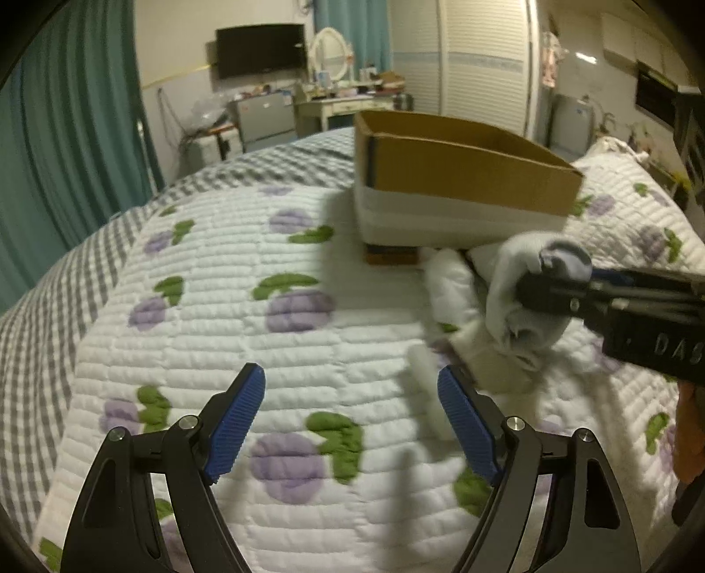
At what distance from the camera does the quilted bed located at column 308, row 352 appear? 17.2 cm
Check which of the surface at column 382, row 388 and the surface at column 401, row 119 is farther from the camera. The surface at column 401, row 119
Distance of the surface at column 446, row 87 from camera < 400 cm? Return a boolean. True
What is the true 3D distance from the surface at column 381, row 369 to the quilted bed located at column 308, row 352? 4.8 cm
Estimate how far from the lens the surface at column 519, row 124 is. 149.5 cm
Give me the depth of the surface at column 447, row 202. 18.5 cm
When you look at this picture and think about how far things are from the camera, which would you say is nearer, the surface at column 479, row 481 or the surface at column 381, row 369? The surface at column 479, row 481
